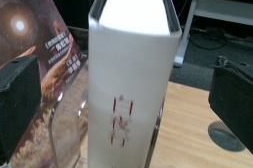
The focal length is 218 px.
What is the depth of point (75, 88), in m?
0.20
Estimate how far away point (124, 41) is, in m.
0.09
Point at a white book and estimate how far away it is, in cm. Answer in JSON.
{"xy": [131, 90], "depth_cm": 9.9}
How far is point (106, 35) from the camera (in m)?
0.09
